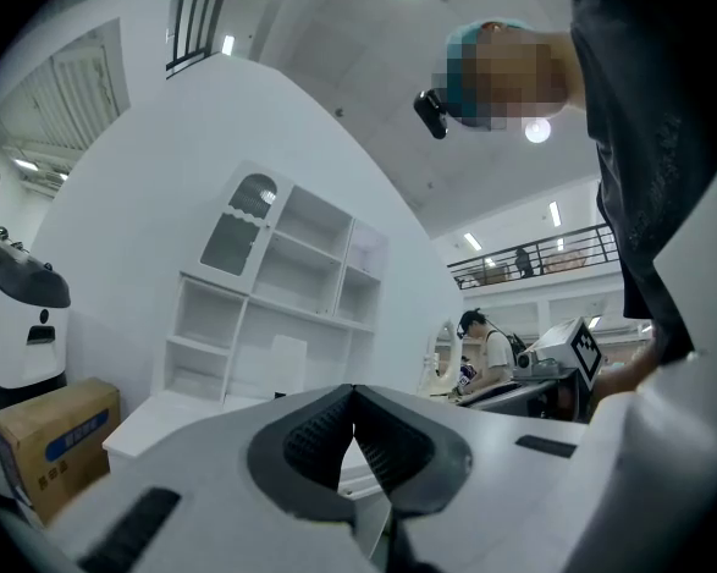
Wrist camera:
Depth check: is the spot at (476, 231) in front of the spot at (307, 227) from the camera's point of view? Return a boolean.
false
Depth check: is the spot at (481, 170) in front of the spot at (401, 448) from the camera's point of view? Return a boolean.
false
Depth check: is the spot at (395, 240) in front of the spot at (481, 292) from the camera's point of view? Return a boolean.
true
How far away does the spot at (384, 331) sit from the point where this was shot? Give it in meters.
roughly 1.34 meters
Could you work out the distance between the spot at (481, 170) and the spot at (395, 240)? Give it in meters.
roughly 4.51 meters
